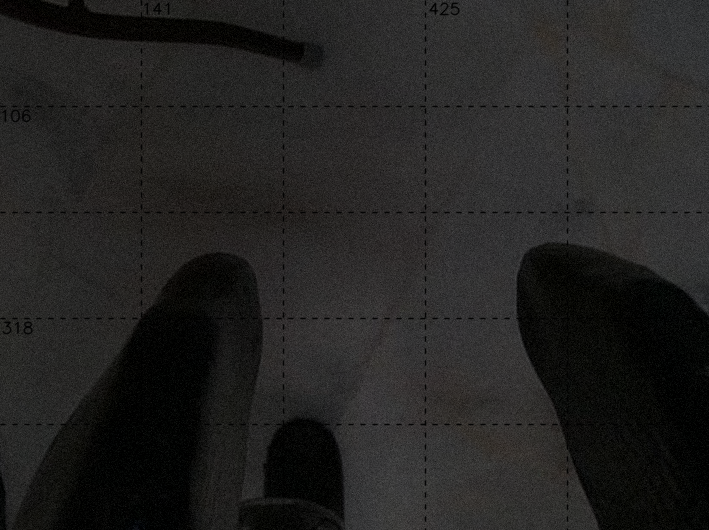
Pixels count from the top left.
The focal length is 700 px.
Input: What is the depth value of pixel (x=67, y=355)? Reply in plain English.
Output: 64.9 centimeters from the camera.
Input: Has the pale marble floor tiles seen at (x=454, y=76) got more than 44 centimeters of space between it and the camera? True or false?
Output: True
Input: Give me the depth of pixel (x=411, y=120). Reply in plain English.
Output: Estimated at 69.4 centimeters.
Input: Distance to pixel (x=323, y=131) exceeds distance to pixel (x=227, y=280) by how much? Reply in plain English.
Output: 60.2 centimeters, approximately.
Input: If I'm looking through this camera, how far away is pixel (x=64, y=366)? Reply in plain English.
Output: I'd say 64.8 centimeters.
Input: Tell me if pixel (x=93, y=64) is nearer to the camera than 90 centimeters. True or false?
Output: True
